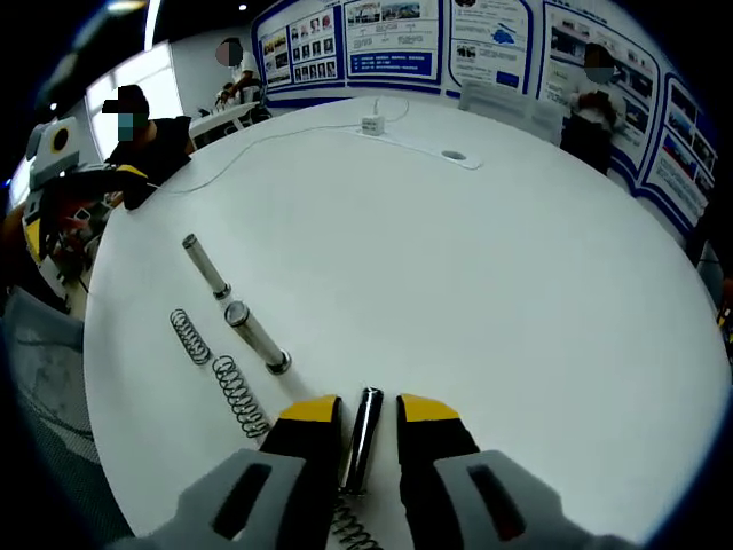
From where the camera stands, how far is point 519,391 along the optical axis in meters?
0.117

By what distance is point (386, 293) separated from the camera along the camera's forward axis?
0.547 feet

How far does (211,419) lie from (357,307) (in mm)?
125

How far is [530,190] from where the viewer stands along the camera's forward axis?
27.8cm

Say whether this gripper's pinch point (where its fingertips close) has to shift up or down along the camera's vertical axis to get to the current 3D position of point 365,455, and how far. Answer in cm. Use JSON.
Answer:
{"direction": "down", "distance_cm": 2.1}

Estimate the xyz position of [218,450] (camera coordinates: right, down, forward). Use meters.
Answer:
(-0.090, 0.099, 0.095)

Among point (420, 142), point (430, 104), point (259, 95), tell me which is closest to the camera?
point (420, 142)

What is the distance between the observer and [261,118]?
2.144 m

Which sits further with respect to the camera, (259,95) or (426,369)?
(259,95)

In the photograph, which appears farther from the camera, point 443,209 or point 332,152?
point 332,152

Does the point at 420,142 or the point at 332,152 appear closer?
the point at 332,152

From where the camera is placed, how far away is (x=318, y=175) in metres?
0.290

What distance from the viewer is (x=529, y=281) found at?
0.172m

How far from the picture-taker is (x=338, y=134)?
1.374 ft

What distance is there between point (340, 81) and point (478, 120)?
250.9cm

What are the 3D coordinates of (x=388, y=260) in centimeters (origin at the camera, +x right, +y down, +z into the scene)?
(1.4, -1.8, 18.7)

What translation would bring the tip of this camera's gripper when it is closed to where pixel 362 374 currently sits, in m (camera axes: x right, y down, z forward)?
(-0.009, -0.010, 0.006)

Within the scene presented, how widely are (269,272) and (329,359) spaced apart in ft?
0.297

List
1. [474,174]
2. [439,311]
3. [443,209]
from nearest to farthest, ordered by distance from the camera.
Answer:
[439,311] < [443,209] < [474,174]

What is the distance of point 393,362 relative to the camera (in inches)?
5.32

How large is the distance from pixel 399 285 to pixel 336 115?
644 millimetres

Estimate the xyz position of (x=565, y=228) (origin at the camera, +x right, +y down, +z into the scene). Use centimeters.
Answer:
(24.2, -6.8, 22.3)

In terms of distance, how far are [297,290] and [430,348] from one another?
3.96 inches

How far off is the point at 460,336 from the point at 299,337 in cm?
10.3

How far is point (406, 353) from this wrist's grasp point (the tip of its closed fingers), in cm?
2.9

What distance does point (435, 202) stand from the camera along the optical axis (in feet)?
0.795

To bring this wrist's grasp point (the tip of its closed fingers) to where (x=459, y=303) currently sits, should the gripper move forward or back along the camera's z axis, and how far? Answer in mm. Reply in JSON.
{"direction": "forward", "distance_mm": 35}
